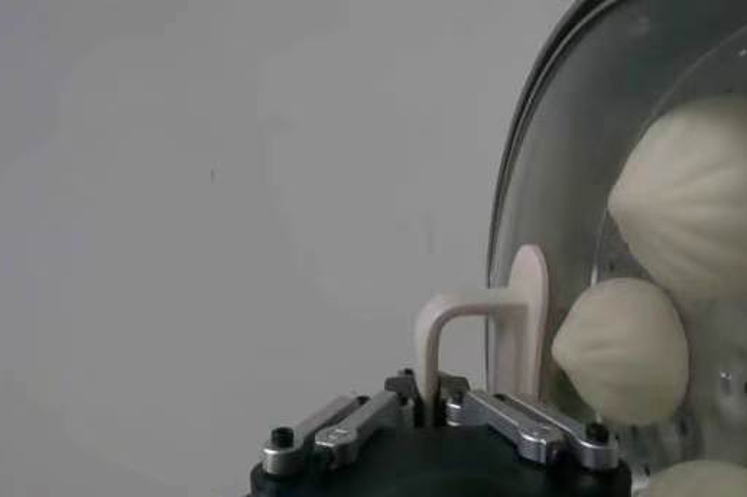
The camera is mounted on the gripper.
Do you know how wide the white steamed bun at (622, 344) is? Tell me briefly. Something like 2.4 inches.
